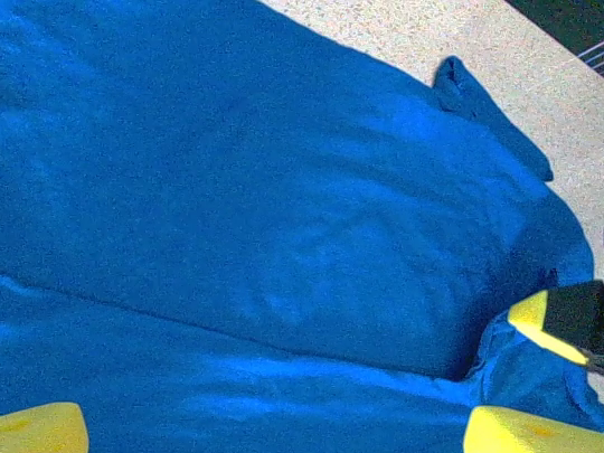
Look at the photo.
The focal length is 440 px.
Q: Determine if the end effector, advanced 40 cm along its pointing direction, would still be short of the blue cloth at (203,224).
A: no
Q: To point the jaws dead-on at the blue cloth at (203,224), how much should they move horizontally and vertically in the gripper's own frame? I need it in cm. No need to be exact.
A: left: 5 cm, down: 4 cm
